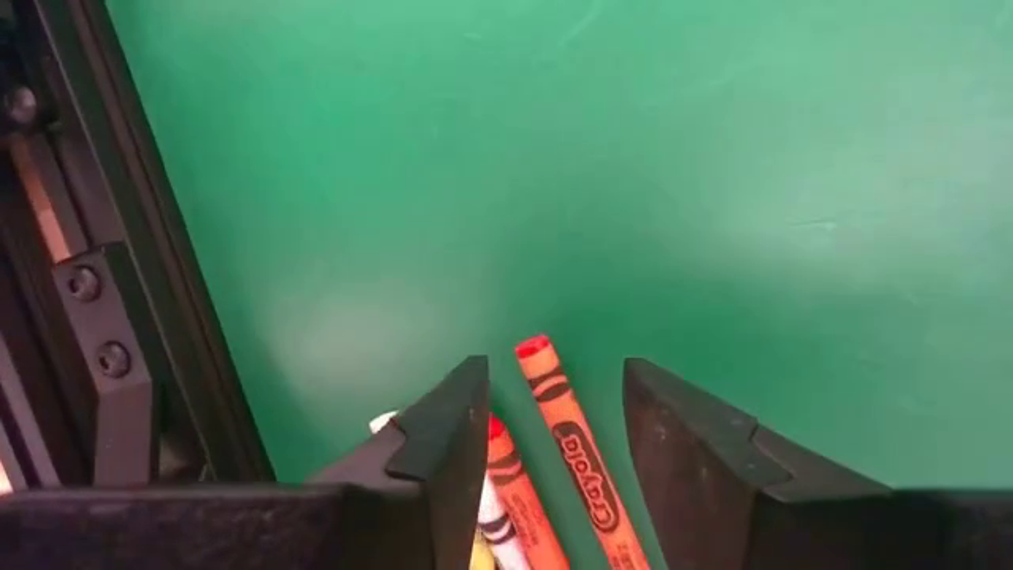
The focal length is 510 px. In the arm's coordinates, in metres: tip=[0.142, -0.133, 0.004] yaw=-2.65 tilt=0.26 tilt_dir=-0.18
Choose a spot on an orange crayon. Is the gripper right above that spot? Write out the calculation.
Orange crayon: pixel (565, 447)
Going straight down, the gripper lands at: (561, 371)
Error right in the image: about 0.001 m
Error up in the image: about -0.017 m
Image right, in the arm's axes = (cos(yaw), sin(yaw)) = (cos(-2.65), sin(-2.65)) = (-0.882, -0.472)
Image up, in the arm's axes = (-sin(yaw), cos(yaw)) = (0.472, -0.882)
Move = error right * image right + error up * image up = 0.001 * (-0.882, -0.472) + (-0.017) * (0.472, -0.882) = (-0.009, 0.015) m
Target = tip + move = (0.142, -0.133) + (-0.009, 0.015) = (0.133, -0.118) m
Length of the move = sqrt((-0.009)^2 + 0.015^2) = 0.017 m
Lined up (within 0.02 m)? 0.017 < 0.02, so yes
